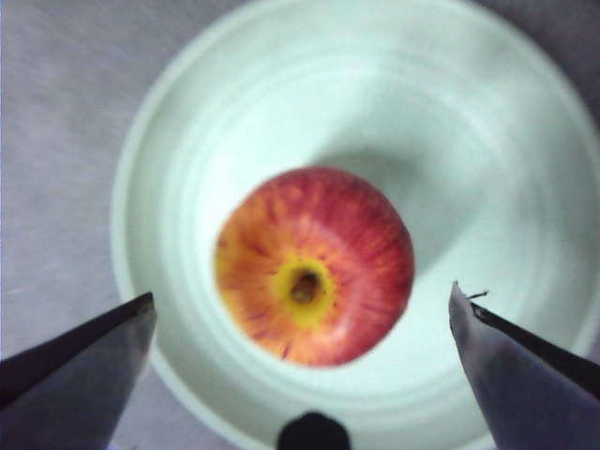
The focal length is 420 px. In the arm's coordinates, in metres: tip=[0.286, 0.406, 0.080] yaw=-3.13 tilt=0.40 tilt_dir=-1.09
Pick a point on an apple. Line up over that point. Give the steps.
Apple: at (315, 264)
Spot straight below the gripper: (307, 305)
Offset right in the image ≈ 0.003 m
Offset up in the image ≈ 0.013 m
Image right, in the arm's axes = (cos(yaw), sin(yaw)) = (cos(-3.13), sin(-3.13)) = (-1.000, -0.012)
Image up, in the arm's axes = (-sin(yaw), cos(yaw)) = (0.012, -1.000)
Move = offset right × image right + offset up × image up = 0.003 × (-1.000, -0.012) + 0.013 × (0.012, -1.000) = (-0.003, -0.013) m
Target = tip + move = (0.286, 0.406) + (-0.003, -0.013) = (0.283, 0.393) m
Length of the move = √((-0.003)² + (-0.013)²) = 0.013 m
Lined up to begin with (within 0.02 m)? 0.013 < 0.02, so yes
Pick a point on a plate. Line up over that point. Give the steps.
Plate: at (188, 169)
Spot straight below the gripper: (307, 305)
Offset right in the image ≈ -0.069 m
Offset up in the image ≈ 0.050 m
Image right, in the arm's axes = (cos(yaw), sin(yaw)) = (cos(-3.13), sin(-3.13)) = (-1.000, -0.012)
Image up, in the arm's axes = (-sin(yaw), cos(yaw)) = (0.012, -1.000)
Move = offset right × image right + offset up × image up = -0.069 × (-1.000, -0.012) + 0.050 × (0.012, -1.000) = (0.070, -0.049) m
Target = tip + move = (0.286, 0.406) + (0.070, -0.049) = (0.356, 0.357) m
Length of the move = √(0.070² + (-0.049)²) = 0.085 m
Lined up to begin with (within 0.02 m)? 0.085 ≥ 0.02, so no
